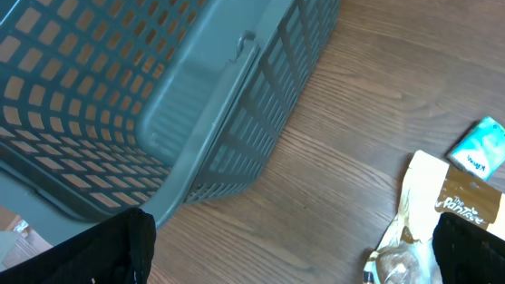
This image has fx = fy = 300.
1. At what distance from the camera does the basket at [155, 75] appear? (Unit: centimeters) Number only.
47.9
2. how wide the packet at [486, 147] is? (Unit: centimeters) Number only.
7.8
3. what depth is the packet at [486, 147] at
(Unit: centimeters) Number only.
37.8
